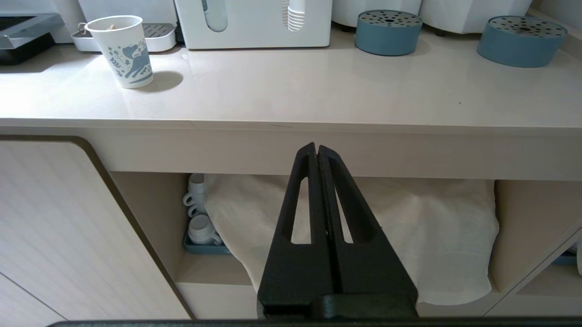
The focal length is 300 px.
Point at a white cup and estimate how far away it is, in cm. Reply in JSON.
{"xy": [203, 235], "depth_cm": 75.6}
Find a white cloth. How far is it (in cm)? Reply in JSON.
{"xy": [433, 212], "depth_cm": 65.7}
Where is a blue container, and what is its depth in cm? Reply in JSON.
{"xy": [522, 40], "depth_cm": 48.2}
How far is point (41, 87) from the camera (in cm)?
46.2
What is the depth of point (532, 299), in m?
0.712
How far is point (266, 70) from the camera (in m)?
0.499
